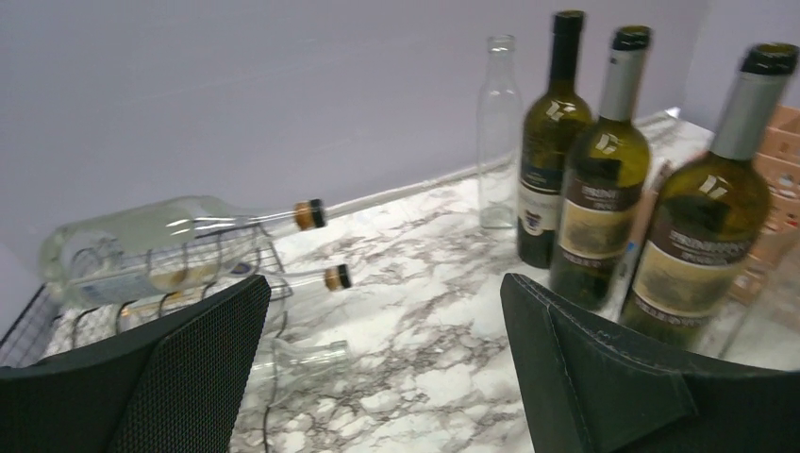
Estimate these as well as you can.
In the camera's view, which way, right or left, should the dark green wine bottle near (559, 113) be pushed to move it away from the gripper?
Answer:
Right
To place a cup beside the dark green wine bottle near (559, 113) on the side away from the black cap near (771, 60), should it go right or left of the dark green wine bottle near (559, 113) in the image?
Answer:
Left
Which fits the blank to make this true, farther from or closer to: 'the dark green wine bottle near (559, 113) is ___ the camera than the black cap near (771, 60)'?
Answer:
Farther from
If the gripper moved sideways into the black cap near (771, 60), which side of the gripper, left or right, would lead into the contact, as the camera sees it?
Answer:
Right
